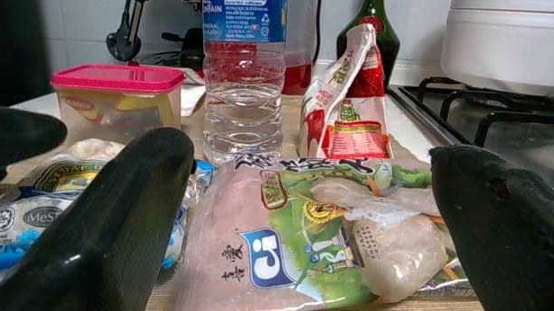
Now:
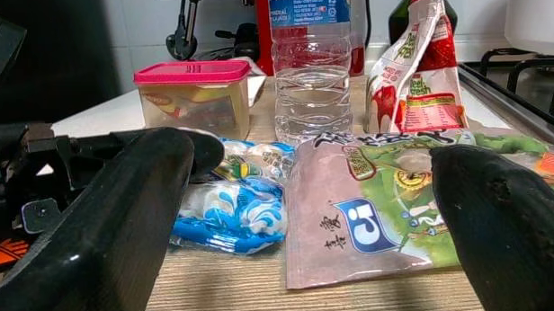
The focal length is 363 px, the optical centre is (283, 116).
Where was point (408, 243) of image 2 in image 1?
[305, 280]
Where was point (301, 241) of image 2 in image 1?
[199, 270]
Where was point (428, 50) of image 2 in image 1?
[358, 78]
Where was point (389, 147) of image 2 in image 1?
[308, 174]
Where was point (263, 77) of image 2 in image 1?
[204, 87]
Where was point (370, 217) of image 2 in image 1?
[273, 249]
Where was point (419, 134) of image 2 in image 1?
[341, 162]
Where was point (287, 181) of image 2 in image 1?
[198, 202]
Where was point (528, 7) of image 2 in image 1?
[461, 42]
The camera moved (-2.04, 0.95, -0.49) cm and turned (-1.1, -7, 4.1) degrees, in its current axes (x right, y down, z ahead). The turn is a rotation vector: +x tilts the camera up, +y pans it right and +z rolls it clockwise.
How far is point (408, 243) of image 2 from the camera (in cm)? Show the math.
Same point in image 1: (305, 280)
Lens distortion: small
Corrected for the turn = (305, 280) rotated by (1.1, 7, -4.1) degrees = (361, 271)
Parallax in x = 361 - 408 = -47 px
Pixels from centre = 361 - 283 = 78 px
Depth = (focal length * move right - pixels from centre * move ahead) / parallax = (363 * (-2.04) - 78 * (-0.49)) / (-47) = (-740.52 - (-38.22)) / (-47) = -702.3 / (-47) = 14.9 cm
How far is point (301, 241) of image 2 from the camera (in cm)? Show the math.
Same point in image 1: (199, 270)
Lens distortion: small
Corrected for the turn = (199, 270) rotated by (1.1, 7, -4.1) degrees = (256, 263)
Parallax in x = 256 - 301 = -45 px
Pixels from centre = 256 - 283 = -27 px
Depth = (focal length * move right - pixels from centre * move ahead) / parallax = (363 * (-2.04) - (-27) * (-0.49)) / (-45) = (-740.52 - 13.23) / (-45) = -753.75 / (-45) = 16.8 cm
